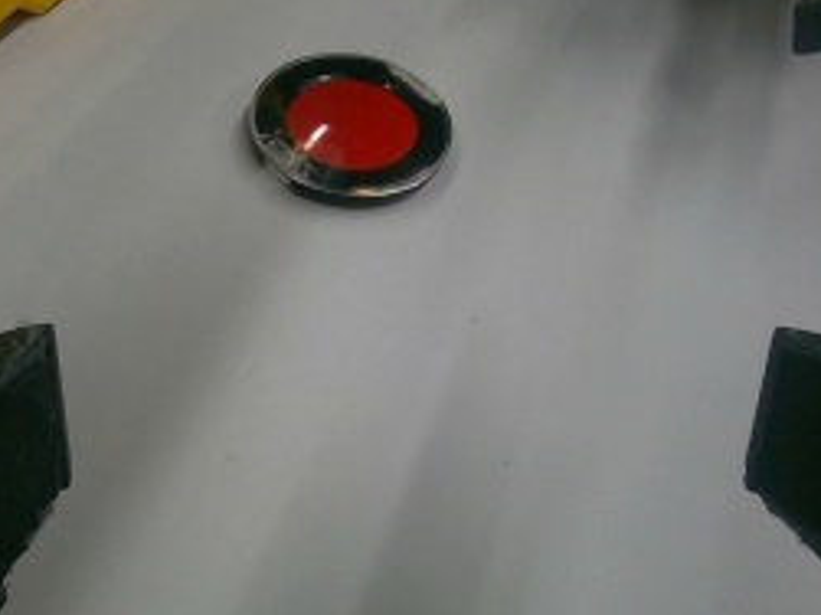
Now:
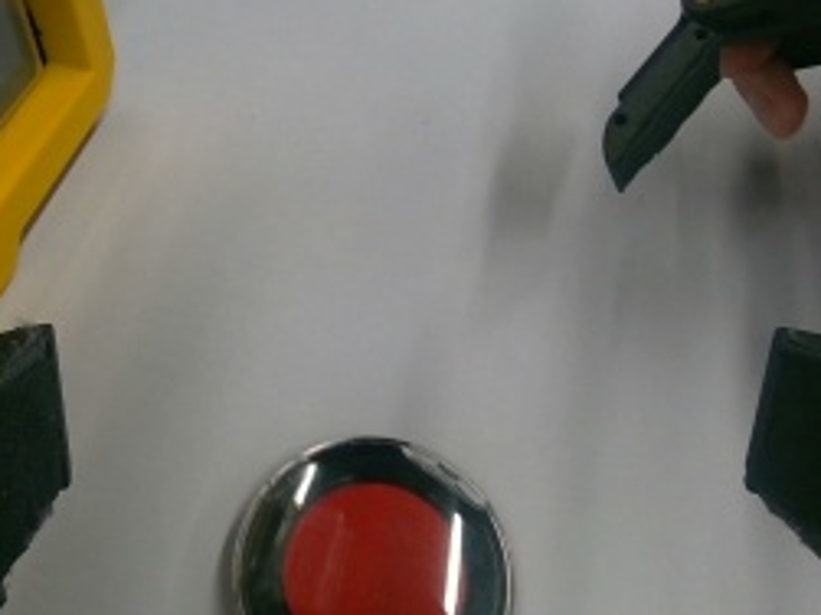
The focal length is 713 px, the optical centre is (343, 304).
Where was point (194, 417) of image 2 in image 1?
[239, 45]
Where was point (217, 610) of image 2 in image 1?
[239, 142]
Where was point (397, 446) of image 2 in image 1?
[384, 65]
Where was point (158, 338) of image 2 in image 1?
[220, 1]
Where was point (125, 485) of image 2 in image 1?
[184, 72]
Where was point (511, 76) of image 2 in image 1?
out of view
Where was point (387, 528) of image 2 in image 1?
[368, 105]
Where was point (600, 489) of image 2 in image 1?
[532, 129]
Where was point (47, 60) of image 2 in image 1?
out of view
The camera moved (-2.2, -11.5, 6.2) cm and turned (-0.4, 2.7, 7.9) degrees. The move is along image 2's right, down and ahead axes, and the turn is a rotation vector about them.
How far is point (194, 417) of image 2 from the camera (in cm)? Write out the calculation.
Match in image 1: (239, 45)
Lens distortion: small
Without the rotation = (239, 45) rotated by (0.4, -2.7, -7.9) degrees = (169, 56)
Parallax in y = 56 − 417 = -361 px
Pixels from centre = 56 − 304 = -248 px
Depth = (focal length × move down − pixels from centre × move ahead) ÷ parallax = (713 × (-11.5) − (-248) × 6.2) ÷ (-361) = (-8199.5 − (-1537.6)) ÷ (-361) = -6661.9 ÷ (-361) = 18.5 cm
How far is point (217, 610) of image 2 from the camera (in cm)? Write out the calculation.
Match in image 1: (239, 142)
Lens distortion: small
Without the rotation = (239, 142) rotated by (0.4, -2.7, -7.9) degrees = (182, 154)
Parallax in y = 154 − 610 = -456 px
Pixels from centre = 154 − 304 = -150 px
Depth = (focal length × move down − pixels from centre × move ahead) ÷ parallax = (713 × (-11.5) − (-150) × 6.2) ÷ (-456) = (-8199.5 − (-930)) ÷ (-456) = -7269.5 ÷ (-456) = 15.9 cm
